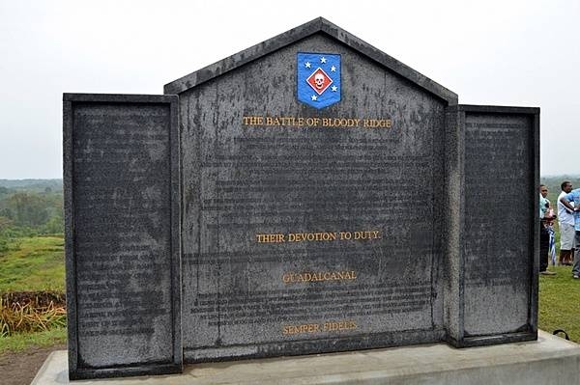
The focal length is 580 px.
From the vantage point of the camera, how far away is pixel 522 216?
490 cm

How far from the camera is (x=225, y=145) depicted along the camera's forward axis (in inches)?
170

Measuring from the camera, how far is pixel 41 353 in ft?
19.3

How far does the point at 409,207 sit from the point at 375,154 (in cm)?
53

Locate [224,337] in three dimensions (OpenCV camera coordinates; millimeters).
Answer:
(-490, 1089, 4367)

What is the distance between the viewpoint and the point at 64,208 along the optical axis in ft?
12.8

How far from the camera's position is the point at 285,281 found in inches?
177

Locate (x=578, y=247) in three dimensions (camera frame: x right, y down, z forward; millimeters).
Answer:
(4923, 940, 9922)

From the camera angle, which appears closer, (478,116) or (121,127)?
(121,127)

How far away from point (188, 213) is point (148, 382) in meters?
1.20

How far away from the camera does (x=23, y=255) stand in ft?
35.2

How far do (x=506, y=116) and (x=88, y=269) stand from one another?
349 centimetres

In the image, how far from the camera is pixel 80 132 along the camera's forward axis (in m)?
3.94

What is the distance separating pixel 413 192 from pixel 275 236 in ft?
3.98

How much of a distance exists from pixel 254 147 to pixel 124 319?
1.56 meters

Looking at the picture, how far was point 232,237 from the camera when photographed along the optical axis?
14.3 feet

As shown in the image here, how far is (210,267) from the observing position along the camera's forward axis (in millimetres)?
4324

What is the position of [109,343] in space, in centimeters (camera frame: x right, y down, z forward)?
(-126, 106, 407)

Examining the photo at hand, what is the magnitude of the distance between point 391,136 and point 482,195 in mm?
906
